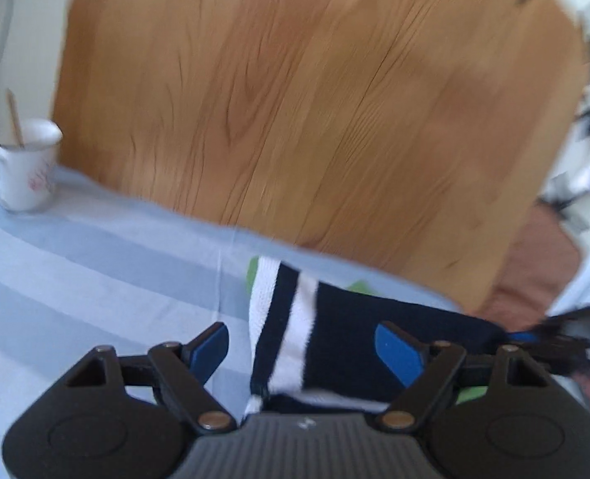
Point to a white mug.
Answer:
(24,169)

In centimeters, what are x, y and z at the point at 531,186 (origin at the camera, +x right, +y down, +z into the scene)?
(39.2, -9.5, 40.4)

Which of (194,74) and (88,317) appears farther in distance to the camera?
(194,74)

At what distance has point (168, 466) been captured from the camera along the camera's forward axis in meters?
0.040

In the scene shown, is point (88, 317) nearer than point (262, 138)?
Yes

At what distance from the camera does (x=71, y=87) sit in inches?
11.40

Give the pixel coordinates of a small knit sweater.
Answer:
(340, 336)

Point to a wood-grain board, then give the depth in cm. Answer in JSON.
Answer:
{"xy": [298, 115], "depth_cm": 35.0}

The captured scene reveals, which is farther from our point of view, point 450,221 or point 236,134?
point 450,221

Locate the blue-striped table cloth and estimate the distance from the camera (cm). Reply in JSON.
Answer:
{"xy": [90, 286], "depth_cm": 22.4}

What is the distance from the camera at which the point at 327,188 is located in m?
0.401

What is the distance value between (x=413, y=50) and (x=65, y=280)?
17.32 inches

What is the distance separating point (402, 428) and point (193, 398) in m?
0.048

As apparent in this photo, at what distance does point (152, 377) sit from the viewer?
0.277ft

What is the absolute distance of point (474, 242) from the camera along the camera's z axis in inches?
17.68

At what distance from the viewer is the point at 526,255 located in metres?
0.468

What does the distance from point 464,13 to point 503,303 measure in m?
0.522

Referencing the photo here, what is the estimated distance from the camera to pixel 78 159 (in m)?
0.342

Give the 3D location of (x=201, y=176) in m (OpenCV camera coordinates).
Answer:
(-0.119, -0.081, 0.379)

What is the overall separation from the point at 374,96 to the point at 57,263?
0.386 metres

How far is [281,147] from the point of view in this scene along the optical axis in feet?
1.212
